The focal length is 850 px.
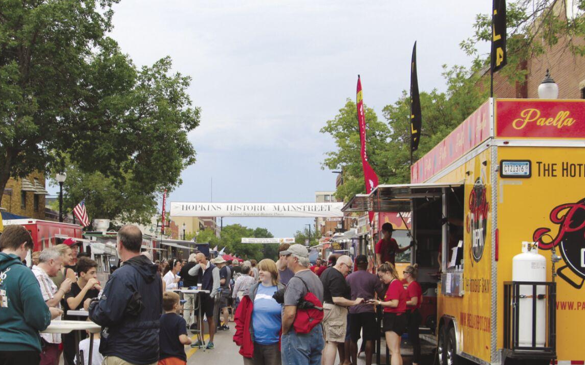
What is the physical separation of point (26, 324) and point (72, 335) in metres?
4.23

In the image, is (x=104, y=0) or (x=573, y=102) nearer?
(x=573, y=102)

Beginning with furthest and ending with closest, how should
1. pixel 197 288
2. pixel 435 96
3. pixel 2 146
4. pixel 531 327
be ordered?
pixel 435 96 → pixel 2 146 → pixel 197 288 → pixel 531 327

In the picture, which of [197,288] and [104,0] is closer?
[197,288]

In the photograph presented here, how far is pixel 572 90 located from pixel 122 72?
1536 cm

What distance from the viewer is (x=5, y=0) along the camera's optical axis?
88.5 feet

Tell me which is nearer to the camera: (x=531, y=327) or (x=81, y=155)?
(x=531, y=327)

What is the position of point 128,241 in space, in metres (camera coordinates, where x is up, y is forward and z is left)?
(-0.45, 6.38, 1.24)

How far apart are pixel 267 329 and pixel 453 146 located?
5052mm

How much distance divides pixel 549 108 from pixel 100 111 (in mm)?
21221

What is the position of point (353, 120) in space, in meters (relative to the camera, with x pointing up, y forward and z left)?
(3.09, 43.14, -3.05)

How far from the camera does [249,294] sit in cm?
948

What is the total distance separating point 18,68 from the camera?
27127 mm

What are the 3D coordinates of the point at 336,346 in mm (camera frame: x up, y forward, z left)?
(-2420, 12544, -640)

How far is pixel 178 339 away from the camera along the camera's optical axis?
878 centimetres

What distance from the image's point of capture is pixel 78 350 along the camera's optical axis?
7.55 m

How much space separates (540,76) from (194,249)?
26.3 metres

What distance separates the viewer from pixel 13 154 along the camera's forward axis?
92.2 feet

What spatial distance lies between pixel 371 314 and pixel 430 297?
2723mm

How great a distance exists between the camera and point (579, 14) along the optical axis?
58.8 ft

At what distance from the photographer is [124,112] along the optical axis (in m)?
29.2

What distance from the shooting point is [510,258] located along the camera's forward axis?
1021 centimetres

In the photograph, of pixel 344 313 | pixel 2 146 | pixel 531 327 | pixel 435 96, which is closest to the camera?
pixel 531 327
